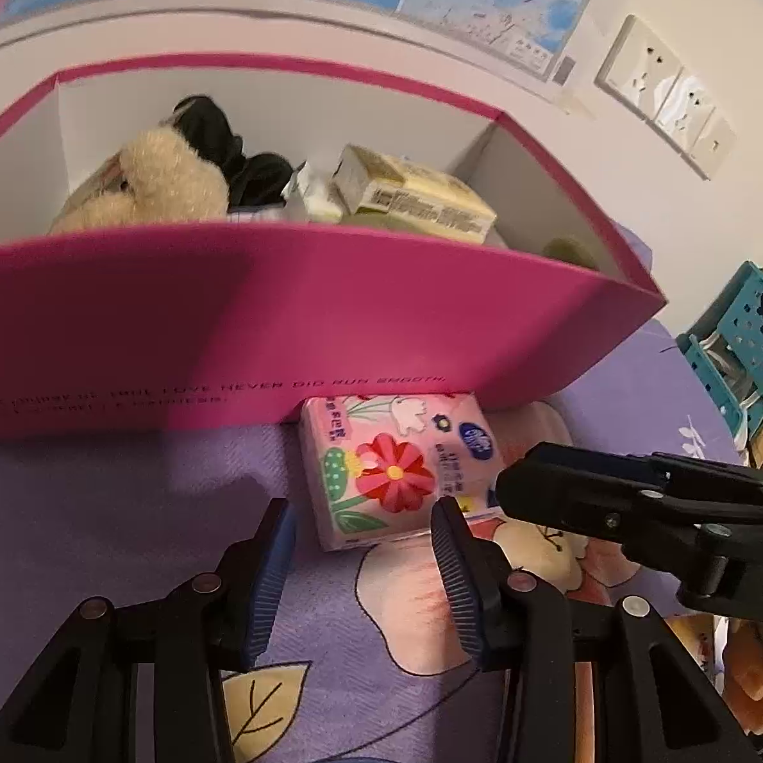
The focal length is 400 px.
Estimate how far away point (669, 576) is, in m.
0.168
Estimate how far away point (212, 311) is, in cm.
8.8
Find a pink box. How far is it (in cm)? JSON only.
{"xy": [204, 324], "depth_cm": 9.2}
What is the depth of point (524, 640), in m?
0.061
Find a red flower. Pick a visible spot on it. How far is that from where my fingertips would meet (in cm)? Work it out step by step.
Where the fingertips would meet: pixel (363, 509), depth ≈ 13.1 cm
Red flower: pixel (400, 481), depth ≈ 12.9 cm
Forward = object depth − fingertip depth = 12.9 − 13.1 = -0.2 cm
Right of the fingertips ≈ 1.2 cm
Down from the fingertips ≈ -1.0 cm
Total distance = √(forward² + right² + down²) = √((-0.2)² + 1.2² + (-1.0)²) = 1.6 cm
